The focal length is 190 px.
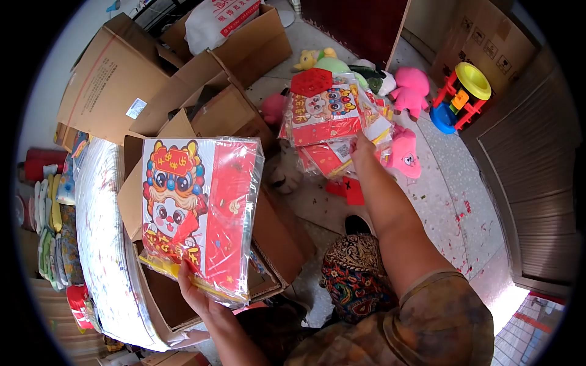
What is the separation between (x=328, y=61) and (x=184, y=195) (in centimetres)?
69.9

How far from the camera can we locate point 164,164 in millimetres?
240

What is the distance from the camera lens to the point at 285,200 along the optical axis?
2.364 feet

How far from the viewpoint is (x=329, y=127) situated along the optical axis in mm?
524

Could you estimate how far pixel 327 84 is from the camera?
57.2 centimetres

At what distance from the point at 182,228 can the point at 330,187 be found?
0.49m

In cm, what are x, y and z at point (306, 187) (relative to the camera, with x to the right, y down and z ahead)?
(1.3, -0.9, 73.9)

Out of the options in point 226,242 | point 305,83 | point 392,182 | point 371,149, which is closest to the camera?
point 226,242

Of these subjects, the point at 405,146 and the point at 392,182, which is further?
the point at 405,146

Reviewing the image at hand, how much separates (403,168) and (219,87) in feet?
2.57

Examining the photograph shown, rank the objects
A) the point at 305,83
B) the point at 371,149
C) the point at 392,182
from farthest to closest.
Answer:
the point at 305,83 > the point at 371,149 > the point at 392,182

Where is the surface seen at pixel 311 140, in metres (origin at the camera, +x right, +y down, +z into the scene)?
(0.025, -0.147, 0.541)

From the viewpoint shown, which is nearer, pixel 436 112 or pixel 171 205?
pixel 171 205

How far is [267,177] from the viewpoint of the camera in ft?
2.21

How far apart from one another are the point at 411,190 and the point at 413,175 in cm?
7.3

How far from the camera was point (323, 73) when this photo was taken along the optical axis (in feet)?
1.95

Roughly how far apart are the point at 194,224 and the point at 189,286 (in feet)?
0.34

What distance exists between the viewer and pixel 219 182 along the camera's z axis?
23.4 cm

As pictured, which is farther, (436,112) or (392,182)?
(436,112)

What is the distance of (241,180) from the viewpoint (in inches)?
9.00

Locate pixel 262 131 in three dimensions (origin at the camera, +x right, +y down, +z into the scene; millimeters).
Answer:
(-137, -197, 603)

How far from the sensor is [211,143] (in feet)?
0.76

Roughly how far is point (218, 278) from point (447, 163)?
0.89 m
